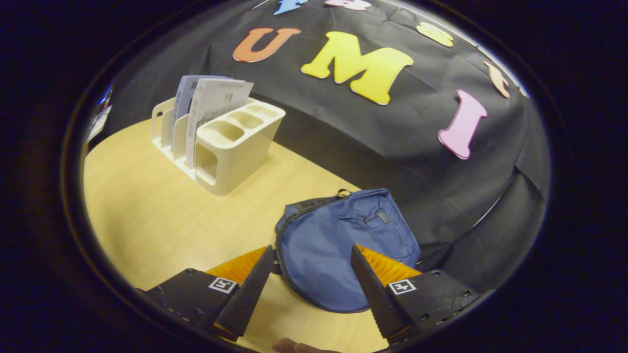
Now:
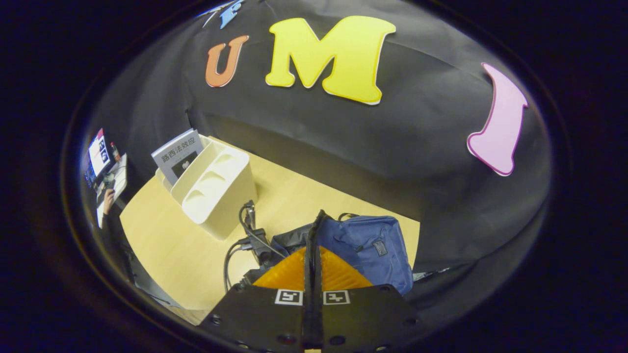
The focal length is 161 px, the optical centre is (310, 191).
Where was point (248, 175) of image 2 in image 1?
[276, 128]
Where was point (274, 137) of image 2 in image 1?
[289, 114]
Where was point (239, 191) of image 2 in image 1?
[266, 137]
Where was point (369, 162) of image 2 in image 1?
[370, 143]
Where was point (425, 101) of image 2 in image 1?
[416, 108]
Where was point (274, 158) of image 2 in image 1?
[275, 136]
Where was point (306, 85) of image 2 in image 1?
[337, 81]
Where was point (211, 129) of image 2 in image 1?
hidden
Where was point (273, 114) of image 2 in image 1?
[296, 95]
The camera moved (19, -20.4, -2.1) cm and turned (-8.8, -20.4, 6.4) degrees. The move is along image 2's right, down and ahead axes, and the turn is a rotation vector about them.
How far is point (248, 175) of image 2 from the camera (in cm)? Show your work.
Match in image 1: (276, 128)
Lens distortion: too large to triangulate
Estimated depth ≈ 40.4 cm
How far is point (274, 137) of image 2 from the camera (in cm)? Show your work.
Match in image 1: (289, 114)
Lens distortion: too large to triangulate
Estimated depth ≈ 52.1 cm
